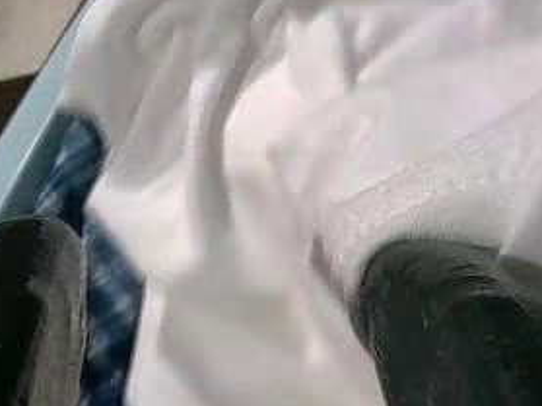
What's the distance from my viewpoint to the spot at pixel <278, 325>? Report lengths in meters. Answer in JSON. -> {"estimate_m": 0.184}
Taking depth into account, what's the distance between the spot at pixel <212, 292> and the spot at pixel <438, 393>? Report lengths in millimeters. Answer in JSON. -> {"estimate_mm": 123}
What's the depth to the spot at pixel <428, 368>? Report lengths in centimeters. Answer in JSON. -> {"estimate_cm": 8.1}
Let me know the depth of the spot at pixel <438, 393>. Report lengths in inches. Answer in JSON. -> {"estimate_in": 3.1}
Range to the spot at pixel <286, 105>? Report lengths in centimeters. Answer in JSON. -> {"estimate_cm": 19.4}
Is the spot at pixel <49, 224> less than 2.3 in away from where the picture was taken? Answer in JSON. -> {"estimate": false}
